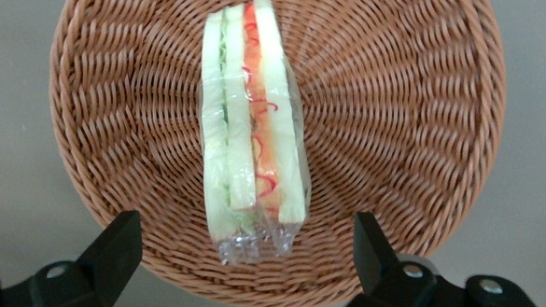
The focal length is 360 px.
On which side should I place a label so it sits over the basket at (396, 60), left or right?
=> Right
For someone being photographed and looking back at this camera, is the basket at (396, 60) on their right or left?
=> Left
